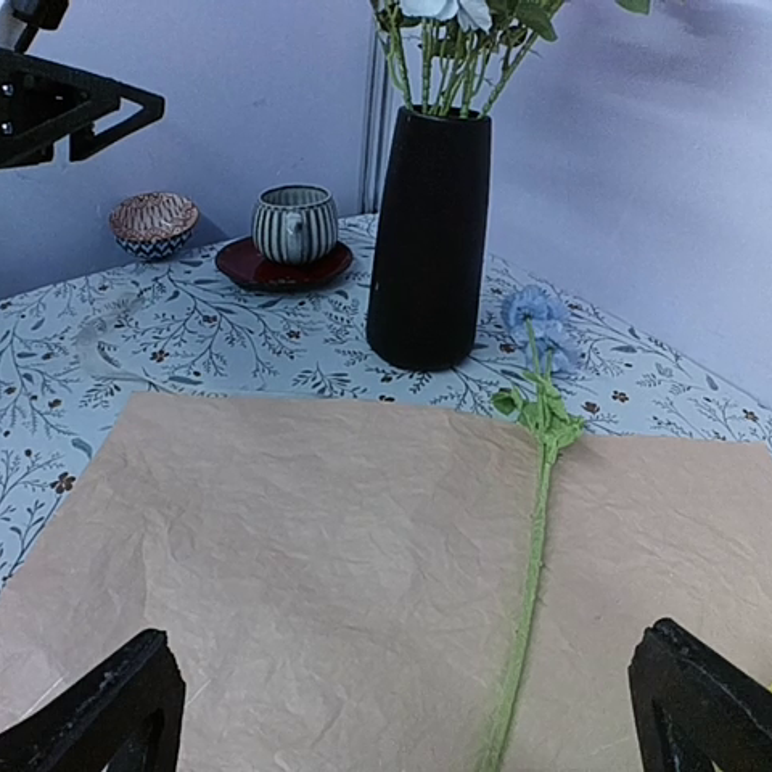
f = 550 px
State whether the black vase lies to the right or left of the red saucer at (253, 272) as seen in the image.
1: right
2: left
1: right
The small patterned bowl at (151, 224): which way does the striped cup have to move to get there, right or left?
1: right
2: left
2: left
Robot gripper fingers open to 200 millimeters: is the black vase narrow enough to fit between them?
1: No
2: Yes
2: Yes
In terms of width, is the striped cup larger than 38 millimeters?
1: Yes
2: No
1: Yes
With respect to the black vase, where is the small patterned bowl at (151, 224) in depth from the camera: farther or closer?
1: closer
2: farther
2: farther
